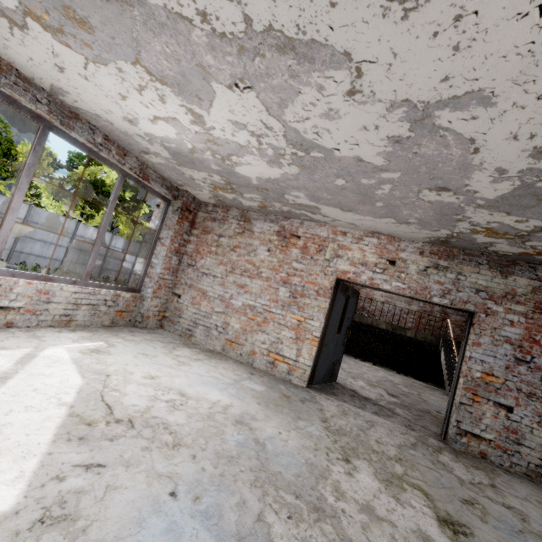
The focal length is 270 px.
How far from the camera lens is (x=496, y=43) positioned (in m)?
1.53

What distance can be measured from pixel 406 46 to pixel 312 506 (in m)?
3.31

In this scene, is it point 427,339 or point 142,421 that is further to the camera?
point 427,339

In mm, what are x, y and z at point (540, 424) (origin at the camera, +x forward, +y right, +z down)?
(4051, 4032, 2298)

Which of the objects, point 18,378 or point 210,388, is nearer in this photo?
point 18,378

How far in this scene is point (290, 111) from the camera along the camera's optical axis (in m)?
2.56

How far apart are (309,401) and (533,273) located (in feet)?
13.7

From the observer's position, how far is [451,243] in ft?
15.1

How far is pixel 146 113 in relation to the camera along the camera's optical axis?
338cm

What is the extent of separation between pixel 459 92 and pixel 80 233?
73.8 ft

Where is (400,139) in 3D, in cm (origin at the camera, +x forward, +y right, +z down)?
(250, 119, -122)

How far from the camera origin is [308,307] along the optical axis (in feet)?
17.7

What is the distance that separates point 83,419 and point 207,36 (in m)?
3.27

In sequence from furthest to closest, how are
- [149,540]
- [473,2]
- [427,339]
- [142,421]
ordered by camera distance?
[427,339], [142,421], [149,540], [473,2]

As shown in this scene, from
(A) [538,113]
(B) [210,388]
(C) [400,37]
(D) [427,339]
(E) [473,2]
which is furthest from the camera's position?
(D) [427,339]

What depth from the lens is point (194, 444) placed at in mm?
2461

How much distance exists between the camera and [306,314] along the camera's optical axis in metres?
5.39

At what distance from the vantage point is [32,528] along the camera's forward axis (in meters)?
1.39

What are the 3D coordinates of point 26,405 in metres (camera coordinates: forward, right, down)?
(2.31, -2.08, 1.15)

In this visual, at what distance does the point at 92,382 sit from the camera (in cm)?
301

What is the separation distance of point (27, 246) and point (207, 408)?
1922cm

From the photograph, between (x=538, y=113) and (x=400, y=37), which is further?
(x=538, y=113)

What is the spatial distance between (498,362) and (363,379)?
360cm
